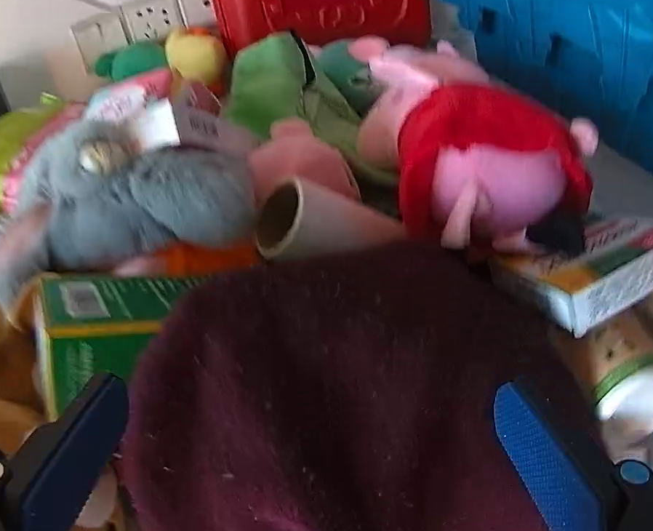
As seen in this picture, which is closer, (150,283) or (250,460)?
(250,460)

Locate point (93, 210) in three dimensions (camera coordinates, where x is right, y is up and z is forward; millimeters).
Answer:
(-116, 27, 201)

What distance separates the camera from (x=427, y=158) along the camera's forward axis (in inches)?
8.46

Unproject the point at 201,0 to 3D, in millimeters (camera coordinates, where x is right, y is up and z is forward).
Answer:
(-186, 400, 571)

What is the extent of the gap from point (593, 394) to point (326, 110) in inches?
12.52

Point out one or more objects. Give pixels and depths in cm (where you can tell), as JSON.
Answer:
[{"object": "fuzzy maroon knit hat", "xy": [353, 456]}, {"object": "glossy green carton", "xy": [91, 340], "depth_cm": 14.2}, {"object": "bare cardboard tube", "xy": [302, 223], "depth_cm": 22.4}, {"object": "red dress", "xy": [469, 116], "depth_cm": 21.4}, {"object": "soft grey plush elephant", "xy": [135, 201], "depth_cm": 20.1}]

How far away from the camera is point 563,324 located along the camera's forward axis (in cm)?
17.7

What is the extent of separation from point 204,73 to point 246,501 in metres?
0.550

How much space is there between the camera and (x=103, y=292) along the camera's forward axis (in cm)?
17.0

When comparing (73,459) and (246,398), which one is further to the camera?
(246,398)

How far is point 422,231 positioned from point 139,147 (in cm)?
15.4

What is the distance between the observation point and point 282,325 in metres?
0.158

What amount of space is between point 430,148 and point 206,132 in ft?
0.404

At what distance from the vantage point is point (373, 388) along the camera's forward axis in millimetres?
149

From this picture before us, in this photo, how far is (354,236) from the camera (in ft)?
0.790

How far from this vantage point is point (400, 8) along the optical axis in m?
0.541

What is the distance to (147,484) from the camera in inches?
4.63

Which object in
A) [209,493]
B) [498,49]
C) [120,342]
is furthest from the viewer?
[498,49]
